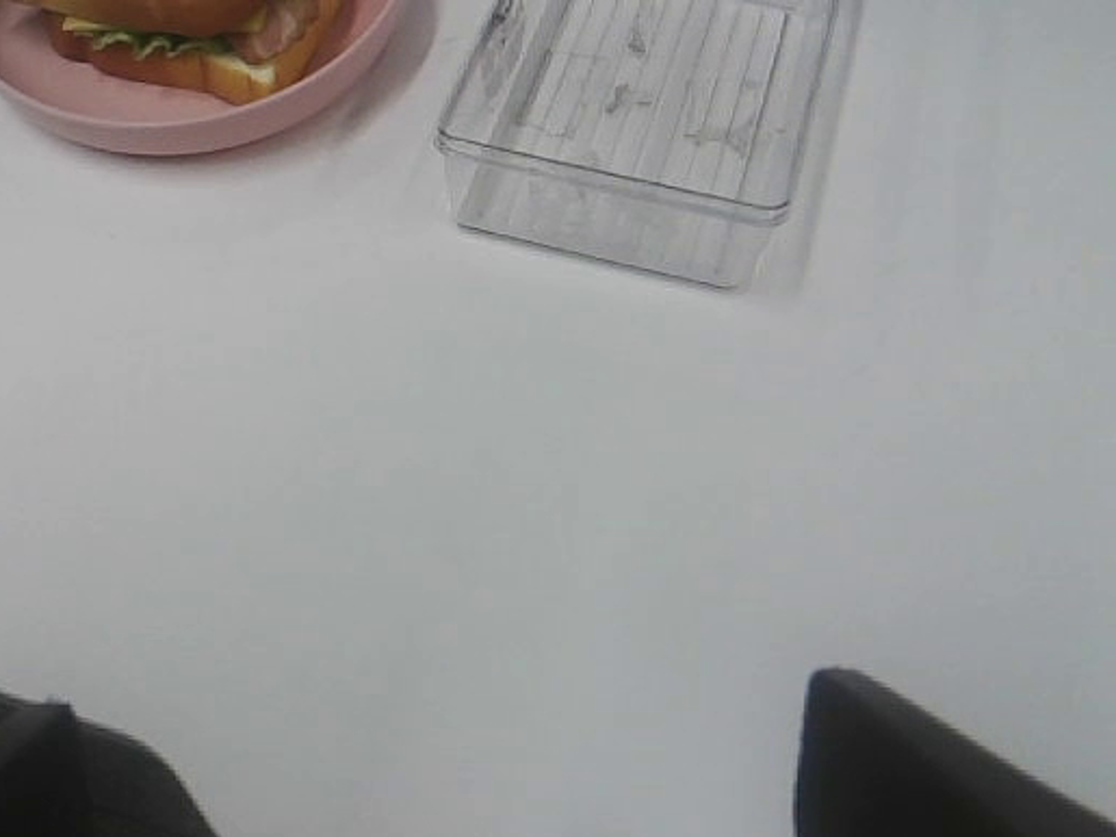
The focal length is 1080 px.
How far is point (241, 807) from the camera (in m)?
0.335
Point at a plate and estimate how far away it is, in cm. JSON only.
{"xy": [98, 109], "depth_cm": 47.7}
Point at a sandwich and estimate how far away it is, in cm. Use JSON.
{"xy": [241, 53], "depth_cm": 46.2}
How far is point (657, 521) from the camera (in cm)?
38.0
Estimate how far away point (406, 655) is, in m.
0.358
